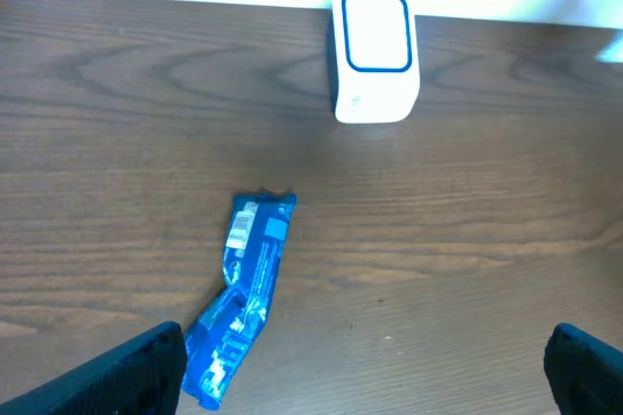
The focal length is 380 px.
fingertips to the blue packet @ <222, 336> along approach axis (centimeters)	15.7
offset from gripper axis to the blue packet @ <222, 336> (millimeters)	114 left / 153 down
